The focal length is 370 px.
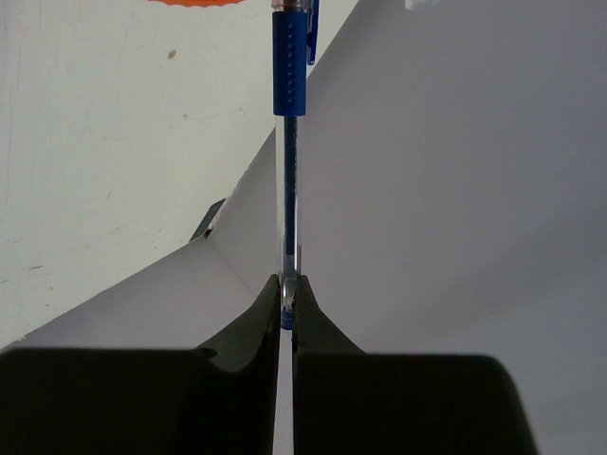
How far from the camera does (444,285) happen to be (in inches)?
18.86

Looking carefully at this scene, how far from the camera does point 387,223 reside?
488 mm

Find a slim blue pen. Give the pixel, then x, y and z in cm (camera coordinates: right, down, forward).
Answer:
(290, 114), at (-0.4, -3.4, 10.6)

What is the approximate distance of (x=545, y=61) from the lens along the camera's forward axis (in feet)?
1.095

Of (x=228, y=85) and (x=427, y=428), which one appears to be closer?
(x=427, y=428)

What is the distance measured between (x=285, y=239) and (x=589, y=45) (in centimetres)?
35.1

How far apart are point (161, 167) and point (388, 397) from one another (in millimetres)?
357

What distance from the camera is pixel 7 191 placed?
231mm

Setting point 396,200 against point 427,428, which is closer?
point 427,428

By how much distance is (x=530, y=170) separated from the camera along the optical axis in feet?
1.227

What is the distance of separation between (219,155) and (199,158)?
0.039 m

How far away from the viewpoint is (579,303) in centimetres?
39.8

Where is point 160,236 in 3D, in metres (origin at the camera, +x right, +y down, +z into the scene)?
(-0.194, 0.004, 0.503)

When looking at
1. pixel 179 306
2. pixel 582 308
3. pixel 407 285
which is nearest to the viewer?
pixel 582 308

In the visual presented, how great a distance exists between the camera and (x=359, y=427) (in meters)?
0.029

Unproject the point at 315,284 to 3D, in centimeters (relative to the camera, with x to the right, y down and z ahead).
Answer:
(1.9, 8.4, 60.7)

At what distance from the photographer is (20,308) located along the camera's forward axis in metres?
0.373

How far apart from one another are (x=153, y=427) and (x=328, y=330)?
60mm
